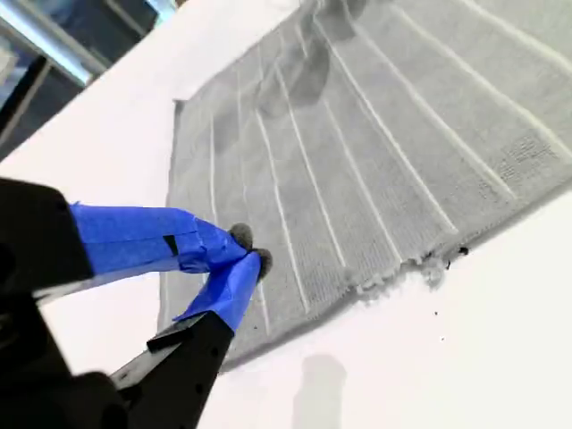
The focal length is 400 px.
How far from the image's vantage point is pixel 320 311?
0.184 m

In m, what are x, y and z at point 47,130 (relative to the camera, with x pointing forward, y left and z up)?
(0.510, 0.303, 0.105)

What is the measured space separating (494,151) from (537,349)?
77mm

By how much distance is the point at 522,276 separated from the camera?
14.3 cm

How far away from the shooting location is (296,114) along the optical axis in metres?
0.257

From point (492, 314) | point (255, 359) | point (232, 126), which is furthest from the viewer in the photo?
point (232, 126)

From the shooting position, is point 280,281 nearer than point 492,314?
No

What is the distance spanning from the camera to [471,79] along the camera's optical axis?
186mm

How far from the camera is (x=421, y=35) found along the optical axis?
0.712 feet

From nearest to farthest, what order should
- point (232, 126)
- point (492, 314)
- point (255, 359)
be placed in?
1. point (492, 314)
2. point (255, 359)
3. point (232, 126)

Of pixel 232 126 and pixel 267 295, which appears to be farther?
pixel 232 126

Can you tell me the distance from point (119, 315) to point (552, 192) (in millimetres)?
255

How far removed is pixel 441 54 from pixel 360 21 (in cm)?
7.6

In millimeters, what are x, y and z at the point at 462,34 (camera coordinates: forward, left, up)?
(200, -85, 88)

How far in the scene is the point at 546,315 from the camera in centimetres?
13.4

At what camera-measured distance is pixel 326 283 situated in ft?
0.619

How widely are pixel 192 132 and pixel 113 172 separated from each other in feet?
0.309

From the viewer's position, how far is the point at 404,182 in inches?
7.30

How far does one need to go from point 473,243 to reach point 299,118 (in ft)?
0.445

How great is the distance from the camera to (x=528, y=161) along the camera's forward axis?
0.155 metres

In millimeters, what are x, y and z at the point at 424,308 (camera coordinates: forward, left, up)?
(159, -53, -37)

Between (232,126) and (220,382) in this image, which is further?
(232,126)

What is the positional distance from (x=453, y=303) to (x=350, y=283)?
0.044 metres
